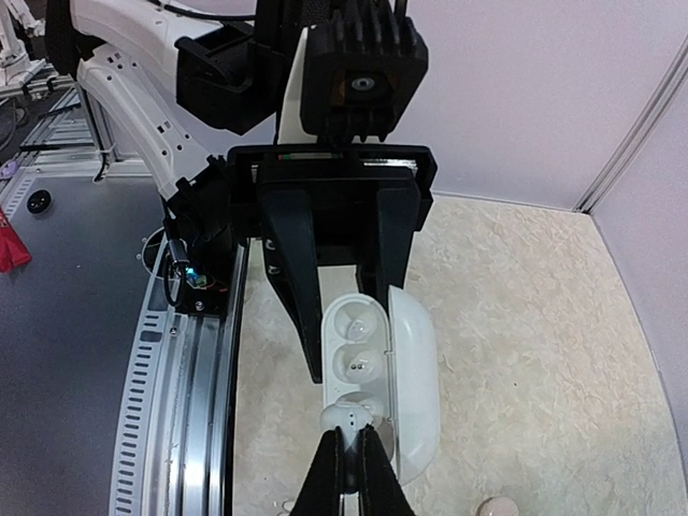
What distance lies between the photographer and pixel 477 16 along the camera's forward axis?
41.9 centimetres

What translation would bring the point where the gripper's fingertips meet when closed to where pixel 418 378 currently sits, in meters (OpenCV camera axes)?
(0.021, -0.016, 0.011)

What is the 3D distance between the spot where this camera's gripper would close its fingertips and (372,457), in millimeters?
19

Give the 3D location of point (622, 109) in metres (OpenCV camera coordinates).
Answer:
(0.537, -0.285, 0.529)

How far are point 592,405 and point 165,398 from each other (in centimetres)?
58.5

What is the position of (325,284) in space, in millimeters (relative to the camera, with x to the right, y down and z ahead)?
(-28, 37, 497)

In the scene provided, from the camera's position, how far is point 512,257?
1.902ft

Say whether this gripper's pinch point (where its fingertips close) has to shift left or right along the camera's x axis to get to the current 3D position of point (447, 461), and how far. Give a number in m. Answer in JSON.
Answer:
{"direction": "right", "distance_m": 0.118}

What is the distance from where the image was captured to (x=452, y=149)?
2.036 feet

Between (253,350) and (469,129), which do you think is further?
(469,129)

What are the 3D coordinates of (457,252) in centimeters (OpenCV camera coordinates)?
(17.8, -0.7, 56.8)

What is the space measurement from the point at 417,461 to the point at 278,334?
1.197 feet

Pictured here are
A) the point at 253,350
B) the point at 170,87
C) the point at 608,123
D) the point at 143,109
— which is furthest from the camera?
the point at 608,123

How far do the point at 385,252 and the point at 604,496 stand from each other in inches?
20.60

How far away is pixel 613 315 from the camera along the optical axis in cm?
53.9

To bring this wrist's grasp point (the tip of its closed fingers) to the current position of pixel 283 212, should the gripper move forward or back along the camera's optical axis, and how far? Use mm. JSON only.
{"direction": "forward", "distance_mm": 52}

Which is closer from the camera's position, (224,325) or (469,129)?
(224,325)

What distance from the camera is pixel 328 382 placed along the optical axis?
4.62 inches

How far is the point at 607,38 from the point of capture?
418 millimetres

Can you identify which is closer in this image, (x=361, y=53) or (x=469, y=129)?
(x=361, y=53)

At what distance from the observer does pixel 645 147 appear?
1.806 ft

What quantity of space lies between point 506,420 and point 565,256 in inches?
13.98

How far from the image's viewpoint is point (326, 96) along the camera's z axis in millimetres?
108

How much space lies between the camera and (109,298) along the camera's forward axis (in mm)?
426

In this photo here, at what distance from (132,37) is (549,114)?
63.7 centimetres

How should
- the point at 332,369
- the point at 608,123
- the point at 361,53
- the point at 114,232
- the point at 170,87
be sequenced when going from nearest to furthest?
1. the point at 361,53
2. the point at 332,369
3. the point at 170,87
4. the point at 114,232
5. the point at 608,123

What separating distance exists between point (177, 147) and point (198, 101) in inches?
5.64
